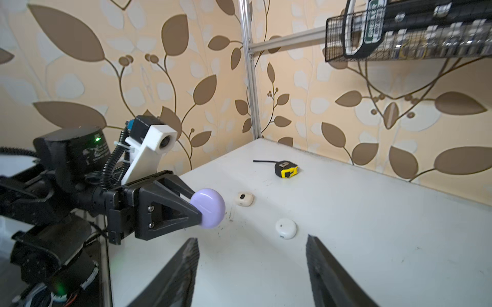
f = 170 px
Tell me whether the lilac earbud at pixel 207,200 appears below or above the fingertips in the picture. above
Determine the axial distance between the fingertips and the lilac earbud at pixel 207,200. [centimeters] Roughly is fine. 11
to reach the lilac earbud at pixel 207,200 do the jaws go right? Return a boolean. false
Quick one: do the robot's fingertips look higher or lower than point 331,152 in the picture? lower
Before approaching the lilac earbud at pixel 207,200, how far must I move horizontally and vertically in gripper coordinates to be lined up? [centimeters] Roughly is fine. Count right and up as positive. (-6, -7)
